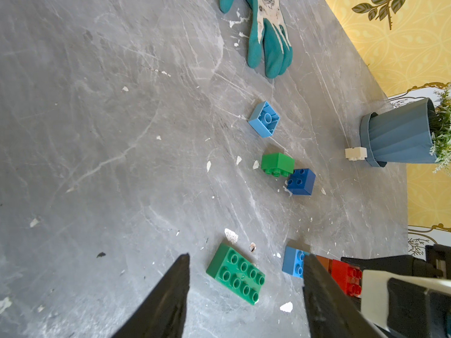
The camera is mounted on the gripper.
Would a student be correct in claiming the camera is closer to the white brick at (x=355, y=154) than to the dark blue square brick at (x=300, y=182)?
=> no
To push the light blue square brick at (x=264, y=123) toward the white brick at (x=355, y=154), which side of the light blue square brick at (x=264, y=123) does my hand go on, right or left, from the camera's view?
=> left
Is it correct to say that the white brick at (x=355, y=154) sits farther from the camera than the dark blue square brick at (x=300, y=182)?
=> yes
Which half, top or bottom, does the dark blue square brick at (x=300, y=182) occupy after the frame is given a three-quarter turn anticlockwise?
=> bottom
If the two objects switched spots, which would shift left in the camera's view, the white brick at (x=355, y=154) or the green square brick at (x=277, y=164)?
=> the white brick
